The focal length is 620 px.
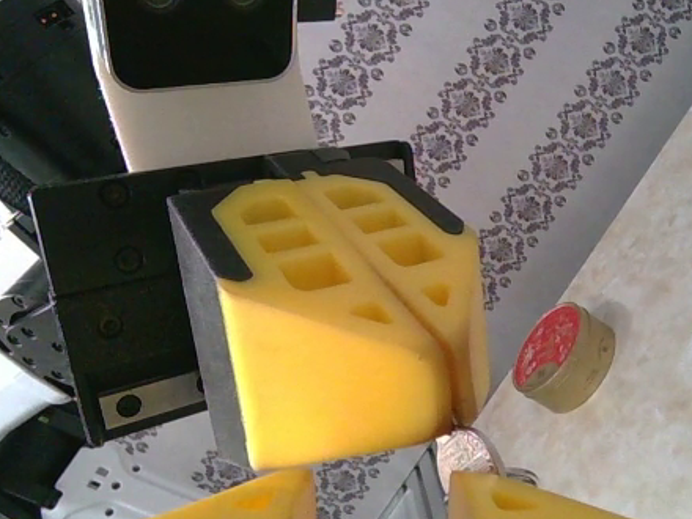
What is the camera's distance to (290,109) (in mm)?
157

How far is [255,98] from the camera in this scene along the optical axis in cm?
15.1

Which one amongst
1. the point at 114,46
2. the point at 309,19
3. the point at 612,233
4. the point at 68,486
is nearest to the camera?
the point at 114,46

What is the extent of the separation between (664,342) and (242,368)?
0.467 metres

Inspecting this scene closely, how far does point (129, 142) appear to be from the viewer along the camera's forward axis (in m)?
0.144

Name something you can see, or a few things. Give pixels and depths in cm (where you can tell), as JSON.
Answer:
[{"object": "small round silver key", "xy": [467, 445]}, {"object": "red-lidded tin", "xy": [562, 356], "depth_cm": 53.2}]

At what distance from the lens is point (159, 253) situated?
0.148 m

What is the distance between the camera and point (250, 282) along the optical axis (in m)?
0.102

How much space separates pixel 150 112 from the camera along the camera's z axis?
0.142m

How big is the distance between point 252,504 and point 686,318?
48.1 centimetres

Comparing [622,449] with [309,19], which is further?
[622,449]

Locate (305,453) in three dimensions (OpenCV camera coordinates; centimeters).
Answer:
(-0.7, 3.2, 10.2)

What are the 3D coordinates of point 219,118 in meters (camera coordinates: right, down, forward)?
(-0.030, -0.033, 0.150)

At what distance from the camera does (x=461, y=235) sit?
4.65 inches

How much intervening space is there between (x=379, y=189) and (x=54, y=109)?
0.122m

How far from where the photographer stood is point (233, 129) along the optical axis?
15.3cm

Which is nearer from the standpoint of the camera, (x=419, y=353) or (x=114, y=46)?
(x=419, y=353)

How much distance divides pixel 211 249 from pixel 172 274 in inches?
1.79
